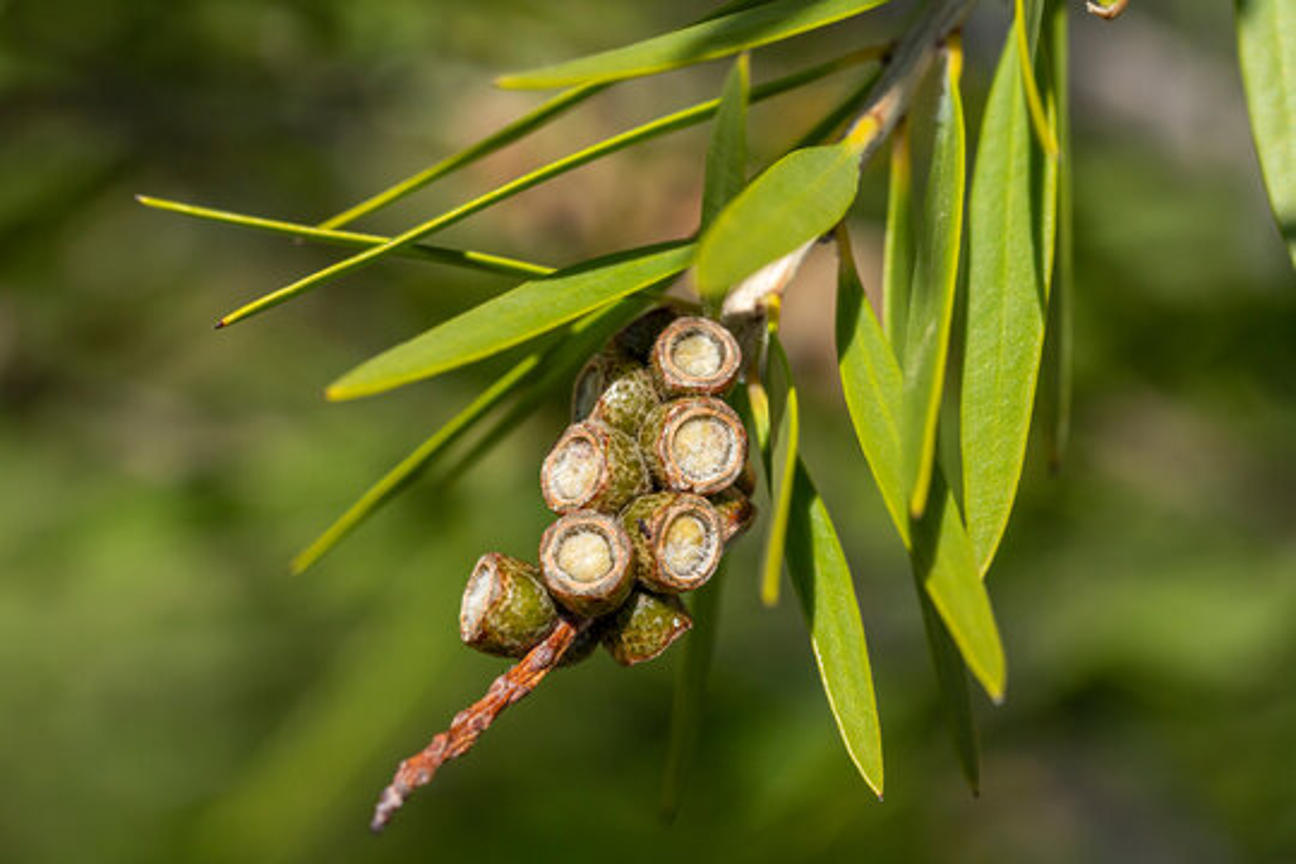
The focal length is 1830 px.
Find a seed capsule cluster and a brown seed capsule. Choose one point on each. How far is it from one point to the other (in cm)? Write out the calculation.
Seed capsule cluster: pixel (627, 500), depth ≈ 12.8 cm
Brown seed capsule: pixel (586, 562), depth ≈ 12.3 cm
Difference in the image plane ≈ 0.5 cm
Depth difference = 12.8 - 12.3 = 0.5 cm
Distance = √(difference in the image plane² + depth difference²) = √(0.5² + 0.5²) = 0.7 cm
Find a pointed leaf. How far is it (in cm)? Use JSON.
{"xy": [1004, 308], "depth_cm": 13.3}
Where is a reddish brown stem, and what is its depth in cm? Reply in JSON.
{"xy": [474, 721], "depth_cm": 12.0}
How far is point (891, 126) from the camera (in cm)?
14.1
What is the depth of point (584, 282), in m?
0.128
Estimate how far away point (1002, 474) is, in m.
0.126
